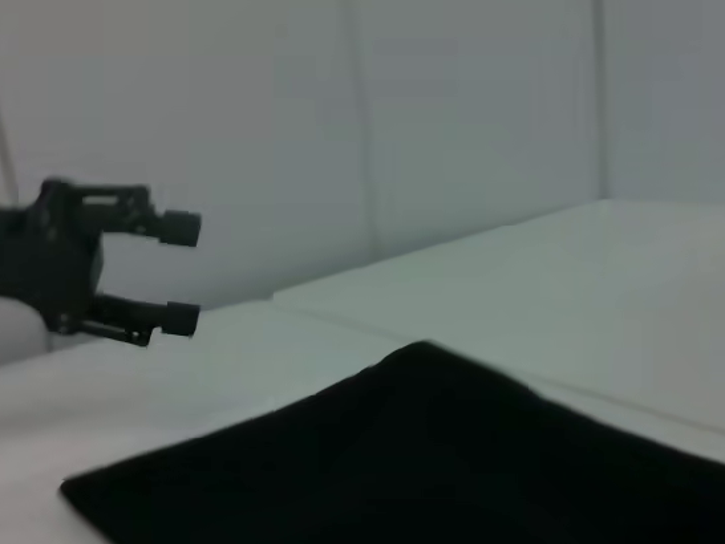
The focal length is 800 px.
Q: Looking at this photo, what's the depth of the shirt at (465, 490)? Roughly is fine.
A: approx. 41 centimetres
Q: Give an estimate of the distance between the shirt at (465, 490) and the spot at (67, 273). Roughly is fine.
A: approx. 26 centimetres
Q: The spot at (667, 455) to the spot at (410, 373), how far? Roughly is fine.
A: approx. 19 centimetres
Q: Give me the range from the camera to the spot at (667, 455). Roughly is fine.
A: approx. 42 centimetres
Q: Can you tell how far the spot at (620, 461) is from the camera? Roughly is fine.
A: approx. 42 centimetres
